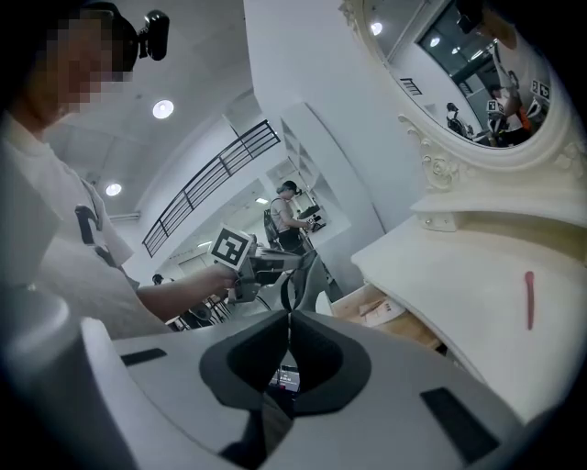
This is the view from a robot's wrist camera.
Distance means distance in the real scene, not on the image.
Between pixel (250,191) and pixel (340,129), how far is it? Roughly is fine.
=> 3.2 m.
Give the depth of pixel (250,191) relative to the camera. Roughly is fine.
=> 3.6 m.
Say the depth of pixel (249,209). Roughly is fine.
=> 4.4 m.
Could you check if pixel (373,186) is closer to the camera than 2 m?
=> Yes.
